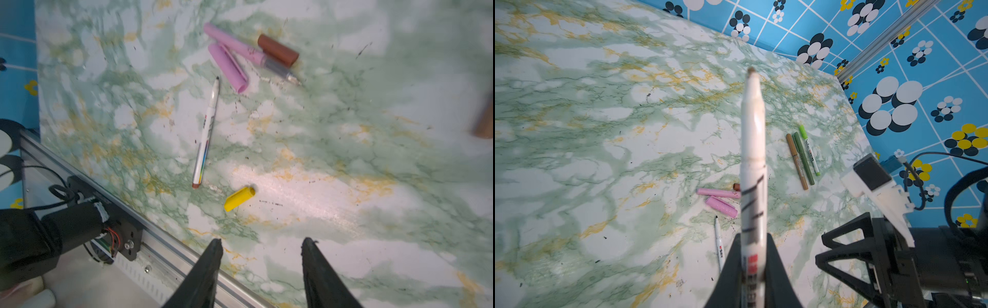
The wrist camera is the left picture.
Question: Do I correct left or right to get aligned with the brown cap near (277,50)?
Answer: right

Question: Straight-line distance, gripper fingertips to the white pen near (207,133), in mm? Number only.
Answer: 144

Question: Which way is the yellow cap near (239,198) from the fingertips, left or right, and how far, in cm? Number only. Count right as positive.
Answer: -2.2

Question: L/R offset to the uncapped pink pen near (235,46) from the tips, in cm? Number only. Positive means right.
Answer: -2.4

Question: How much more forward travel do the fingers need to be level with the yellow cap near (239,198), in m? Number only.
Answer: 0.091

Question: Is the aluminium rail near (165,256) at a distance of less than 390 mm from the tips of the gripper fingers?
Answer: Yes

